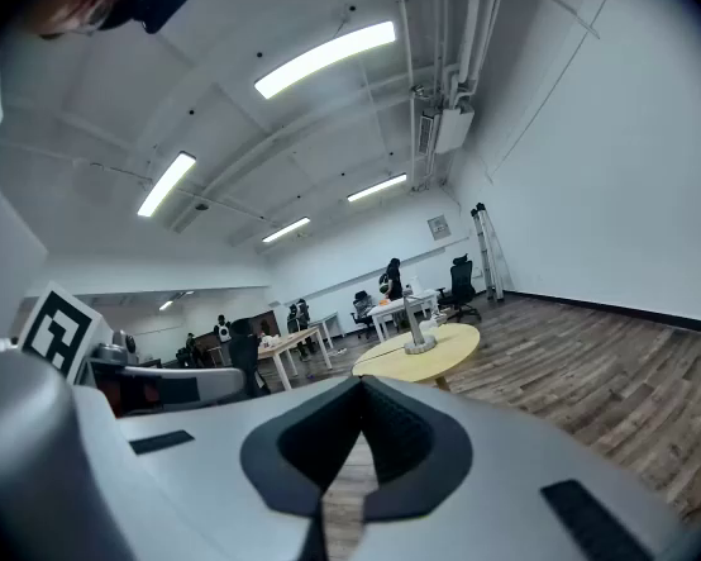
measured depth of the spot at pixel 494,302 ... 125.6 inches
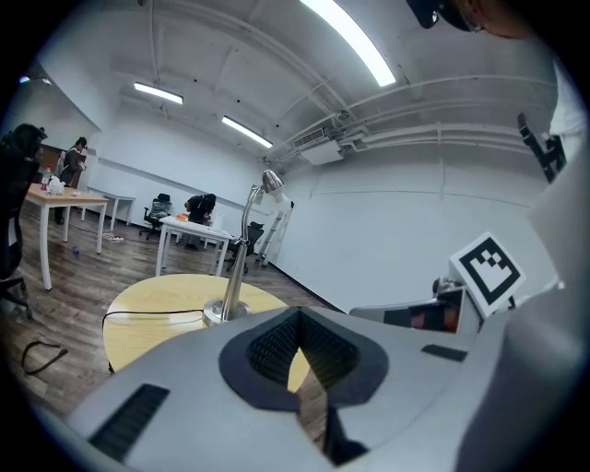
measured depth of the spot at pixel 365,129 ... 73.1 inches
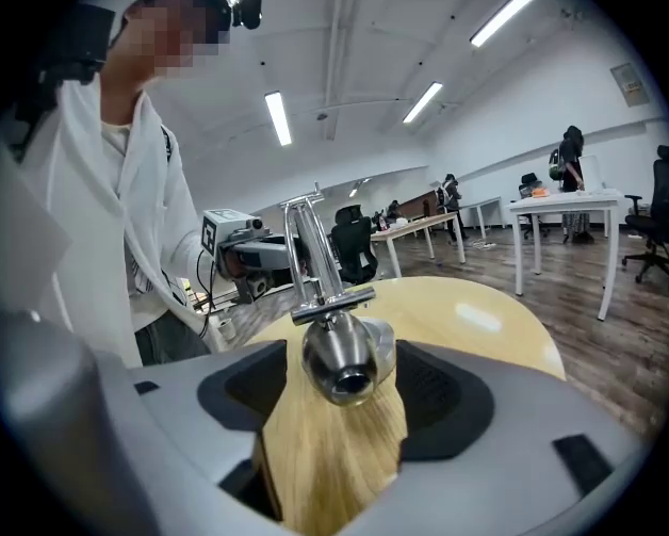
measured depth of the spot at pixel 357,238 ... 67.1 inches
